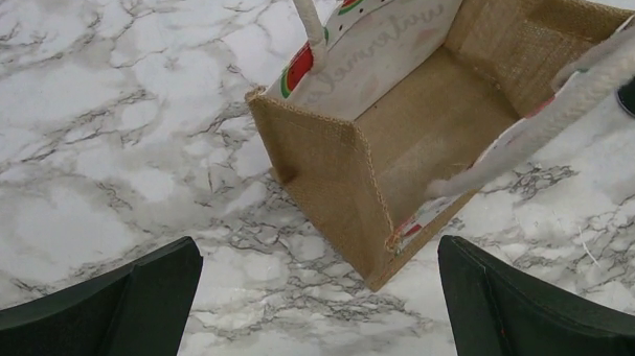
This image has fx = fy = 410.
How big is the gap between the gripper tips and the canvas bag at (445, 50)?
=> roughly 31.3 centimeters
